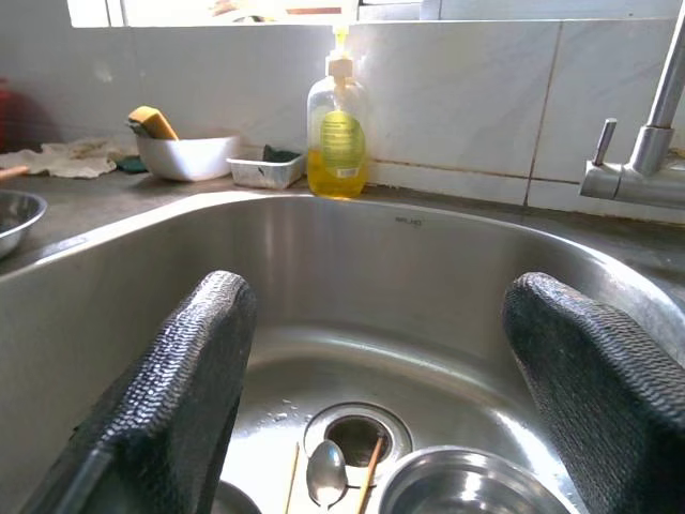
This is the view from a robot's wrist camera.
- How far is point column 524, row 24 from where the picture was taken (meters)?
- About 0.439m from the camera.
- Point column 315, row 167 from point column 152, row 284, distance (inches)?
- roughly 8.8in
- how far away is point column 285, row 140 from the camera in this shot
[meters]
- About 0.593m.
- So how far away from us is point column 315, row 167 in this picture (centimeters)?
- 51.7cm or so.
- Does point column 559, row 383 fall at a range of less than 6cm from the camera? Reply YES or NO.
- NO.
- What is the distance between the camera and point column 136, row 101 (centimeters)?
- It's roughly 68.2cm from the lens.
